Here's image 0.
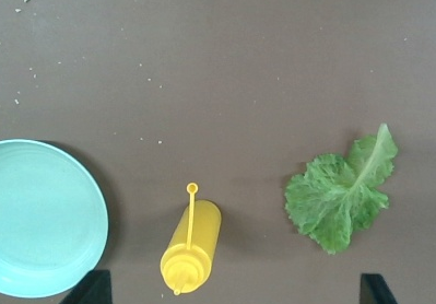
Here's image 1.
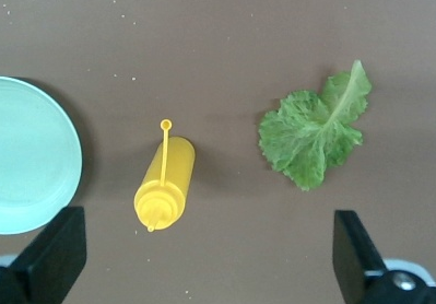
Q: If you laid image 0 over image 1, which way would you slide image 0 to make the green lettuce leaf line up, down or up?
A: up
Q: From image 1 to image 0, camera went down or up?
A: up
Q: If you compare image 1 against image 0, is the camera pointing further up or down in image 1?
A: down
